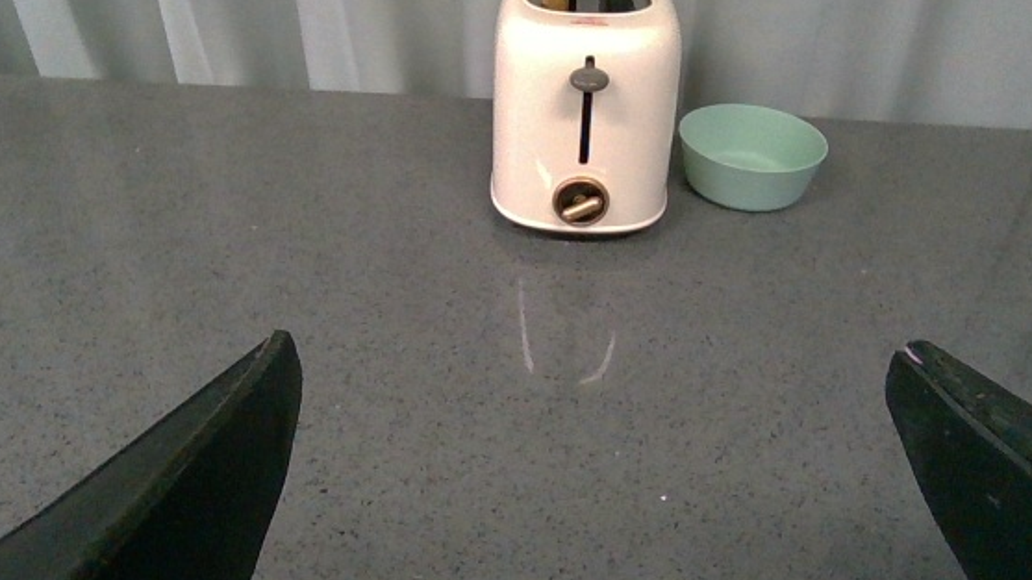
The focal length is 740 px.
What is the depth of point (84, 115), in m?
0.738
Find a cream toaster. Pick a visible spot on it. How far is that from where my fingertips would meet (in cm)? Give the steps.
Where the fingertips would meet: at (586, 362), depth: about 10.2 cm
Cream toaster: at (586, 76), depth: about 46.1 cm
Forward = object depth - fingertip depth = 46.1 - 10.2 = 35.9 cm
Right of the fingertips: about 3.1 cm
Down from the fingertips: about -10.2 cm
Total distance = sqrt(forward^2 + right^2 + down^2) = sqrt(35.9^2 + 3.1^2 + (-10.2)^2) = 37.4 cm
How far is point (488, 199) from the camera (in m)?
0.609
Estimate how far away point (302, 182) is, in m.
0.630
